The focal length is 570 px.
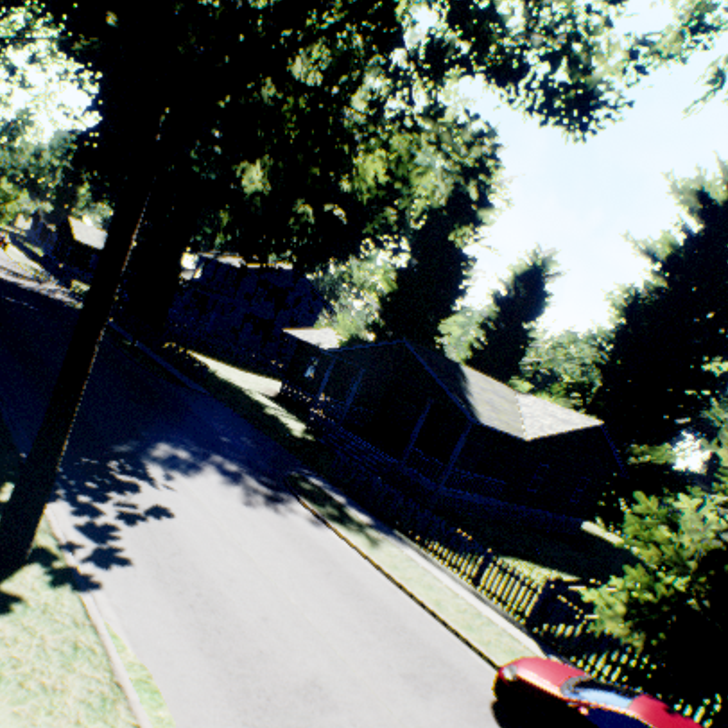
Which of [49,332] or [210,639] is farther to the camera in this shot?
[49,332]

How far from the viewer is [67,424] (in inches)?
320

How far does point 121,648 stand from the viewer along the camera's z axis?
7.75 metres

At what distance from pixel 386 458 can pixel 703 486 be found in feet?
207

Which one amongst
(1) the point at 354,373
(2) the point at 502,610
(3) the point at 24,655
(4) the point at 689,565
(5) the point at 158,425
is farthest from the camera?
(1) the point at 354,373

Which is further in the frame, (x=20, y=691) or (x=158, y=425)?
(x=158, y=425)

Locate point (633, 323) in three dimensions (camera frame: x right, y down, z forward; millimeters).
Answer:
(16753, -2372, 39559)

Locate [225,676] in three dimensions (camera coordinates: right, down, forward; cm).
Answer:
(-212, 479, 822)

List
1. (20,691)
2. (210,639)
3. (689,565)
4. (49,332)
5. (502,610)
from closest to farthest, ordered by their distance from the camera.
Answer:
1. (20,691)
2. (210,639)
3. (689,565)
4. (502,610)
5. (49,332)

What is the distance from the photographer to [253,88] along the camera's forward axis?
22.9ft

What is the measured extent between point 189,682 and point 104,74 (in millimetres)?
34104

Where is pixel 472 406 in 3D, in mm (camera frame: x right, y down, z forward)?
(4765, 1989, 26928)

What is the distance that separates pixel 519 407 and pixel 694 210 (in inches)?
694

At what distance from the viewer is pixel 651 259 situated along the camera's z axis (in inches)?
1617

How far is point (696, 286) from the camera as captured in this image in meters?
39.4

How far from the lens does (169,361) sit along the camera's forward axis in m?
34.9

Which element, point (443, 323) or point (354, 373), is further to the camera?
point (443, 323)

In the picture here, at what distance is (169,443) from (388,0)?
51.2 ft

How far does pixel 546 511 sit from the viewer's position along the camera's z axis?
108 ft

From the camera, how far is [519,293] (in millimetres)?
46785

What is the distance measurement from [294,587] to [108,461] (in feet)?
20.6

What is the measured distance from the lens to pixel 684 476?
119 feet

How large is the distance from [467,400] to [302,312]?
35.1 meters
